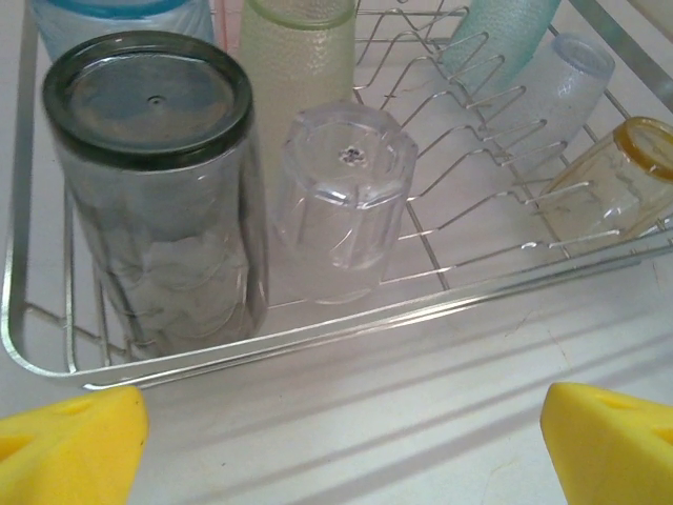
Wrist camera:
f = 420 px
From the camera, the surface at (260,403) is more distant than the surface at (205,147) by 12.5 cm.
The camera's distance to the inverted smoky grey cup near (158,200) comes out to 12.3 cm.
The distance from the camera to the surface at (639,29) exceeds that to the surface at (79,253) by 31.0 cm.
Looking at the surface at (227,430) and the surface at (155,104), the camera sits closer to the surface at (155,104).
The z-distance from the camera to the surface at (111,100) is 11.7 cm.
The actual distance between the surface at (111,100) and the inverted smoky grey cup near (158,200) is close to 3.0 cm.
